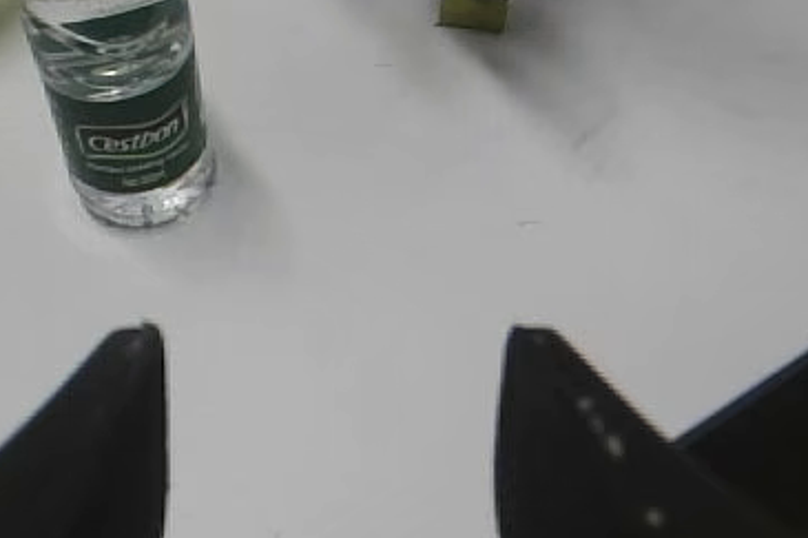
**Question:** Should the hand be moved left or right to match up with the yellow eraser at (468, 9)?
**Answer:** Right.

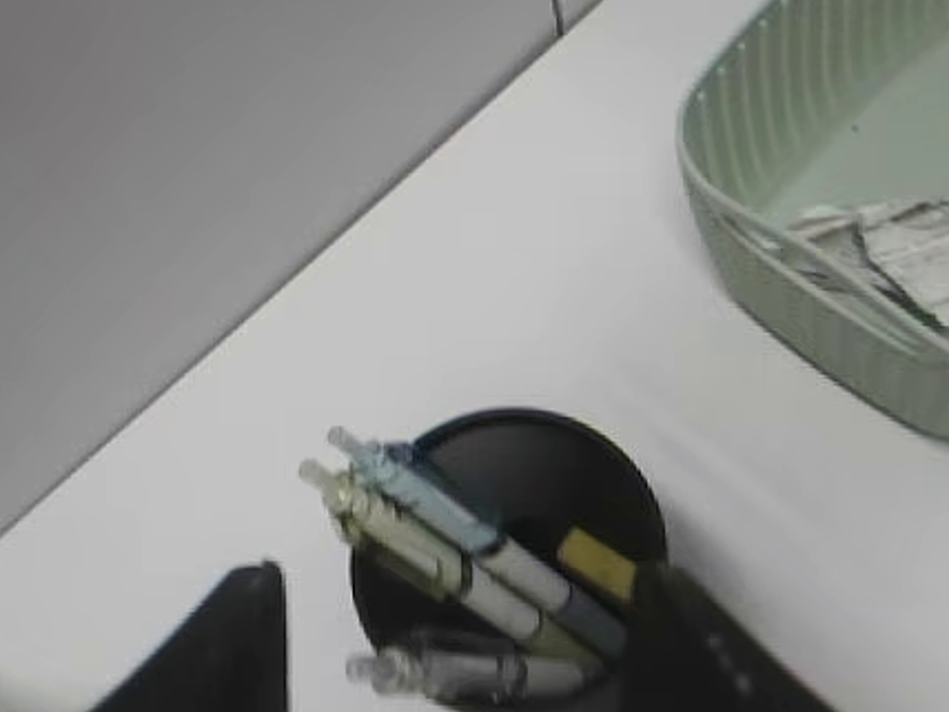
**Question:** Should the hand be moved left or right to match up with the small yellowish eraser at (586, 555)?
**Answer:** Right.

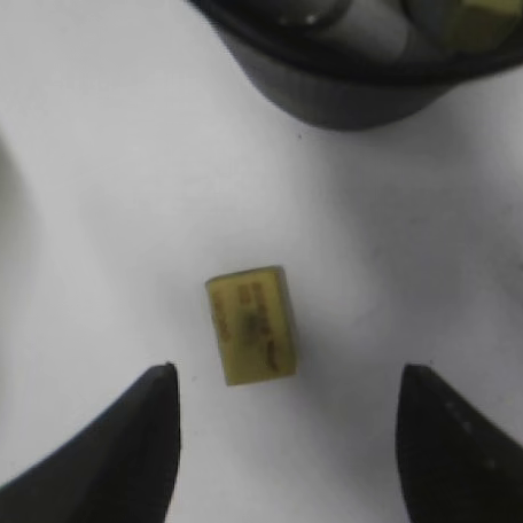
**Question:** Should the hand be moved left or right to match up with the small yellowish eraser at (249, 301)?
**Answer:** Left.

